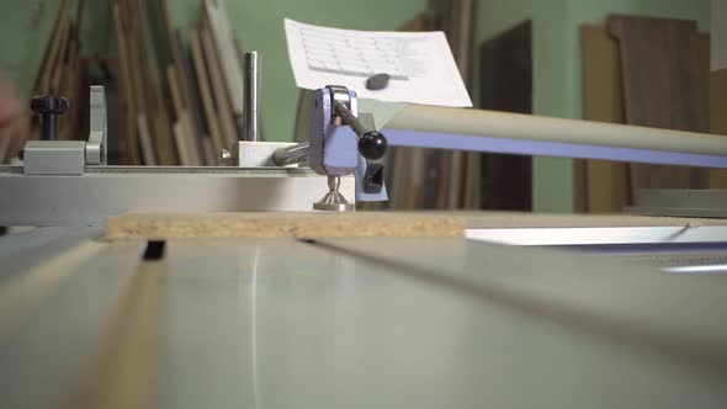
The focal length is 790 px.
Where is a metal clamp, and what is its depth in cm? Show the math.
Pixel: (70, 149)
Opposite edges: (26, 174), (105, 118)
Size in pixels = sqrt((105 - 26)**2 + (174 - 118)**2) = 97 px
True size ~ 13.1 cm
Depth = focal length * true size / size in pixels = 790 * 13.1 / 97 = 106.7 cm
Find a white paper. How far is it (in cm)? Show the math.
Pixel: (376, 56)
Opposite edges: (290, 46), (462, 83)
Size in pixels = sqrt((462 - 290)**2 + (83 - 46)**2) = 176 px
True size ~ 30.6 cm
Depth = focal length * true size / size in pixels = 790 * 30.6 / 176 = 137.4 cm
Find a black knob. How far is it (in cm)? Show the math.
Pixel: (49, 113)
Opposite edges: (48, 95), (51, 139)
Size in pixels = sqrt((51 - 48)**2 + (139 - 95)**2) = 44 px
True size ~ 6.6 cm
Depth = focal length * true size / size in pixels = 790 * 6.6 / 44 = 118.5 cm
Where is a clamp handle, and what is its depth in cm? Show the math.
Pixel: (365, 137)
Opposite edges: (334, 100), (382, 157)
Size in pixels = sqrt((382 - 334)**2 + (157 - 100)**2) = 75 px
True size ~ 8.0 cm
Depth = focal length * true size / size in pixels = 790 * 8.0 / 75 = 84.3 cm
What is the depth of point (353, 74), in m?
1.35
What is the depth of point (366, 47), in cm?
139.6
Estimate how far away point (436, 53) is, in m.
1.41
